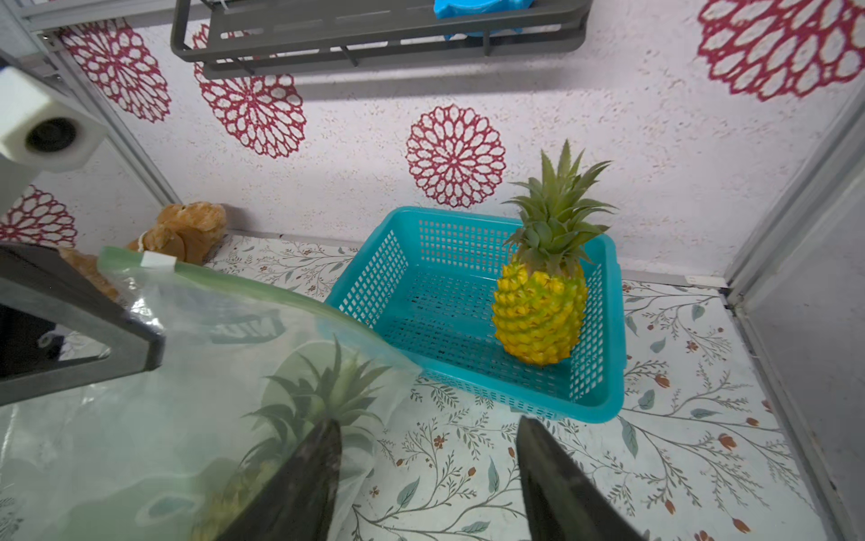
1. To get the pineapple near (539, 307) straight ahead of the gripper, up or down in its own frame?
down
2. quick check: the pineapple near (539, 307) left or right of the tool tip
right
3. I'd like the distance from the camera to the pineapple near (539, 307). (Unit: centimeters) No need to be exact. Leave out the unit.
34
